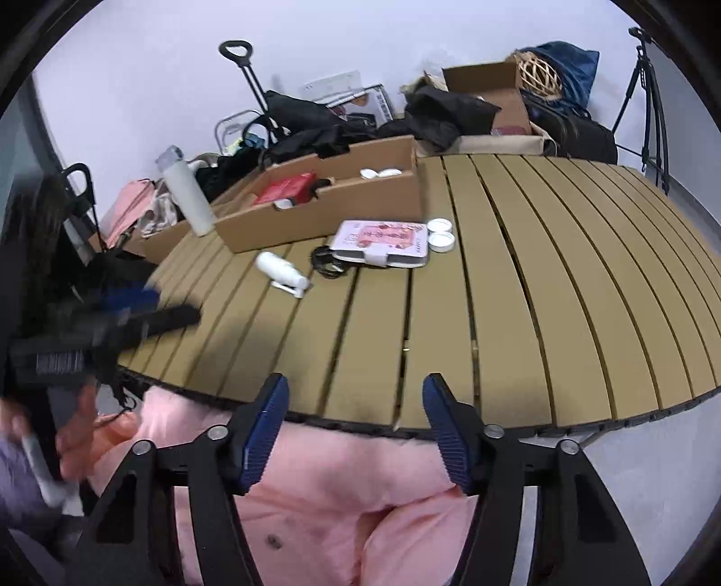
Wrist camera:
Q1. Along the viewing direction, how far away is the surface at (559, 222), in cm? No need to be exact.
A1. It's roughly 28 centimeters from the lens.

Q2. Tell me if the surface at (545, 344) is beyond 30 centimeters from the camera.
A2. no

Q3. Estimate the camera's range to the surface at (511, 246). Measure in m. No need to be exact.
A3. I'd say 0.28 meters.

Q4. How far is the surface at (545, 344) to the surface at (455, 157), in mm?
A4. Best guess: 438 millimeters.

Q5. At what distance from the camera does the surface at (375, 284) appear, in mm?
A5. 285 millimeters.

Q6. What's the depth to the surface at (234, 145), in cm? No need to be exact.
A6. Roughly 80 centimeters from the viewpoint.

